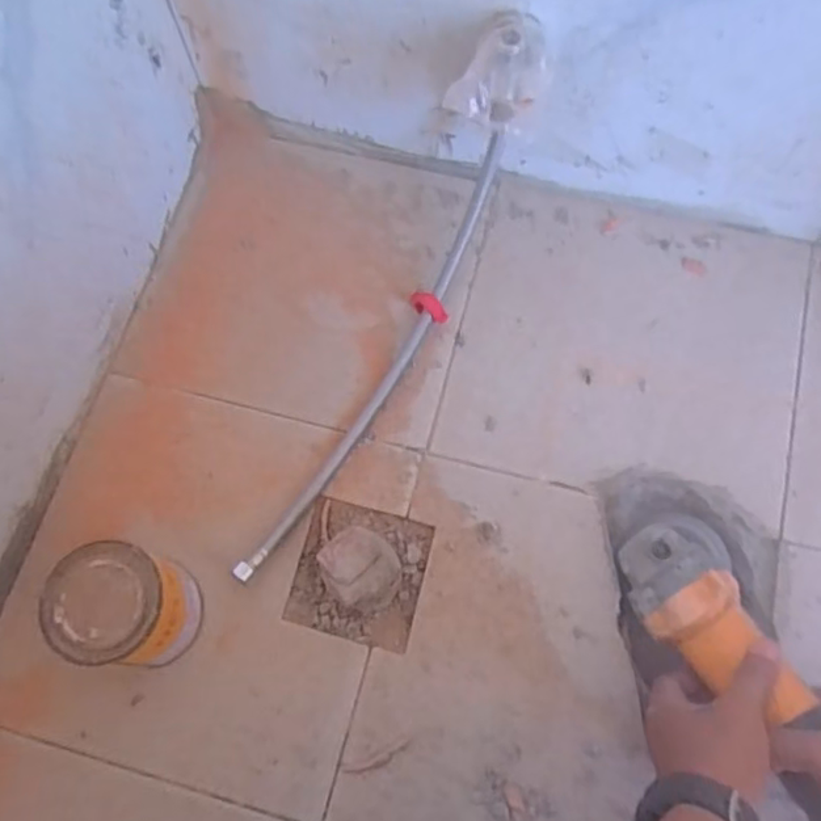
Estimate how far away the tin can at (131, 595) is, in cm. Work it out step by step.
Endpoints: (39, 603), (203, 603)
Actual size ≈ 12.1 cm
Size in pixels = 203 − 39 = 164 px
Focal length ≈ 740 px
Depth = focal length × actual size / size in pixels = 740 × 12.1 / 164 = 54.6 cm
